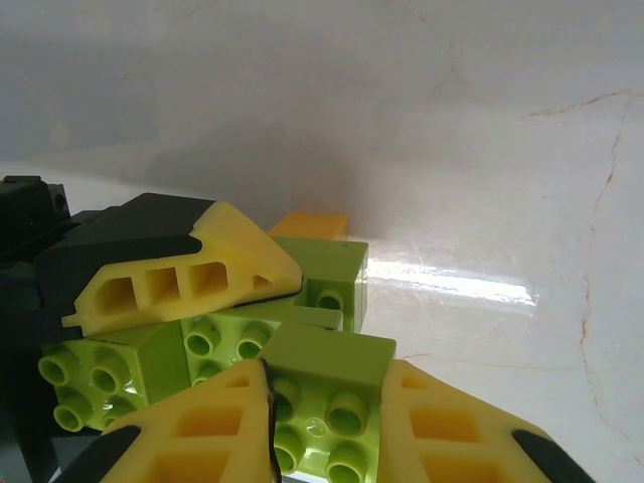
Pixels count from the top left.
The camera sees the surface at (556, 146) at a depth of 17 centimetres.
The distance from the camera to the orange brick at (312, 225) is 19 centimetres.
The surface at (24, 103) has a depth from the camera of 23 centimetres.
Of the surface at (585, 68) and the surface at (247, 113), the more distant from the viewpoint is the surface at (247, 113).
Going straight from the orange brick at (312, 225) to the surface at (68, 334) covers 11 centimetres.
The z-distance from the camera to the surface at (412, 177) is 19 centimetres.
